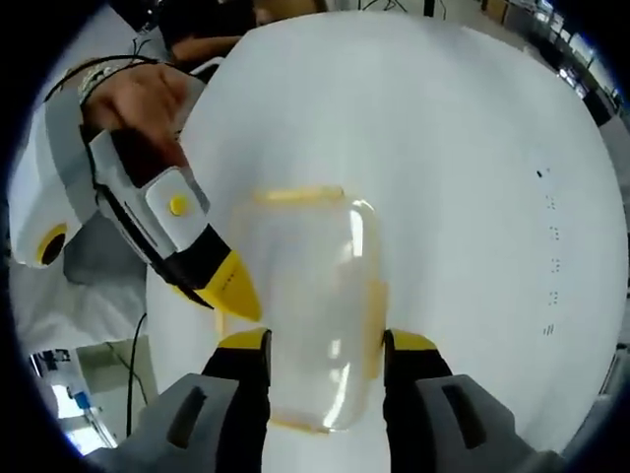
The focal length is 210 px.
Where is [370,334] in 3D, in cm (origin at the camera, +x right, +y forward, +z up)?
(4.5, 17.9, -8.9)

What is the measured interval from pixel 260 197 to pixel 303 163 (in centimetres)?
6.1

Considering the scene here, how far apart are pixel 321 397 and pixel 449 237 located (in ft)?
0.689

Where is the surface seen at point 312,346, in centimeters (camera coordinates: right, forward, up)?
(-1.0, 18.7, -10.4)

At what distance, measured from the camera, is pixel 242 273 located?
0.104 m

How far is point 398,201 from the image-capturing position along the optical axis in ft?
0.632

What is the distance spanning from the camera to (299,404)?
6.99 inches

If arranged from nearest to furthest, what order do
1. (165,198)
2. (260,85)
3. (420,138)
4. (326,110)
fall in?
(165,198) → (420,138) → (326,110) → (260,85)

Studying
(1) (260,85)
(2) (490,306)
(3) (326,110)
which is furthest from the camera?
(1) (260,85)

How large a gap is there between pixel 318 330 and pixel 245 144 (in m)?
0.241

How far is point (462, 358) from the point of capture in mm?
154

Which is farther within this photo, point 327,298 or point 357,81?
point 357,81

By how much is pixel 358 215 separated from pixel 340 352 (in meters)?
0.135

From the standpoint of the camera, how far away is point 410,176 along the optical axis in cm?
19.3

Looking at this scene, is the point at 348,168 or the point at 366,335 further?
the point at 348,168

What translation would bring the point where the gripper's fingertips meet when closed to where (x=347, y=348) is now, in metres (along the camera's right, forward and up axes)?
(0.013, 0.052, -0.048)

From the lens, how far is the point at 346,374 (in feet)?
0.575

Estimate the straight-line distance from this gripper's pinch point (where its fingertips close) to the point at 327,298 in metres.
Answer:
0.064

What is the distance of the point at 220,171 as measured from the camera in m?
0.242

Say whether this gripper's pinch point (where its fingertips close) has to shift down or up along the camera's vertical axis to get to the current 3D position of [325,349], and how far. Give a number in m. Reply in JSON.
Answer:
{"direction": "down", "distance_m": 0.051}

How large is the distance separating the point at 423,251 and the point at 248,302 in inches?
6.16

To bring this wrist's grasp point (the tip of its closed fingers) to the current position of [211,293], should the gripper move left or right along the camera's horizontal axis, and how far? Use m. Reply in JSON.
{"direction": "left", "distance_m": 0.066}

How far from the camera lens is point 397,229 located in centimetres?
18.9

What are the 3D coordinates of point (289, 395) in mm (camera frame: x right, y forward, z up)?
(-36, 182, -171)

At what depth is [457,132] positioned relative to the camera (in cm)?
18.9

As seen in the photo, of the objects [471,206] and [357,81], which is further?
[357,81]

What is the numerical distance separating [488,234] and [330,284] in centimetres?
17.5
